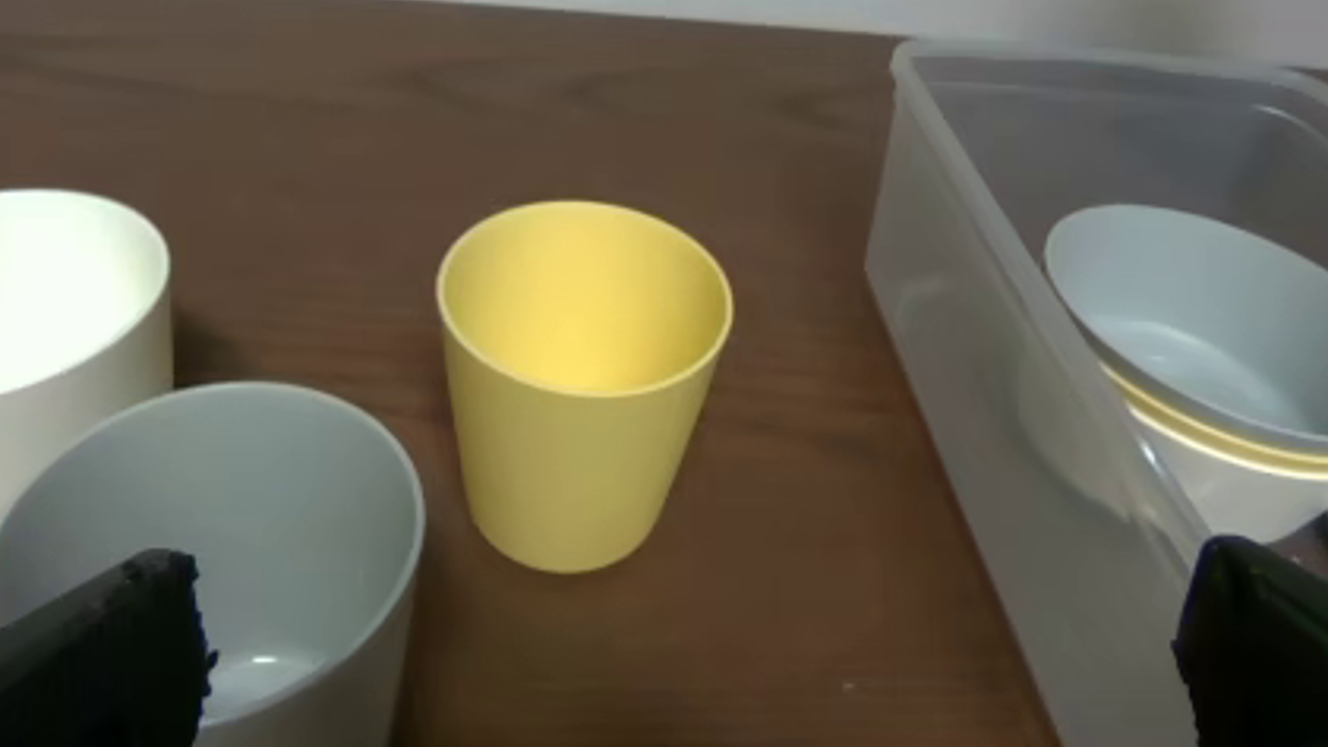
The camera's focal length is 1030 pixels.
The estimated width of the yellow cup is 0.063 meters.
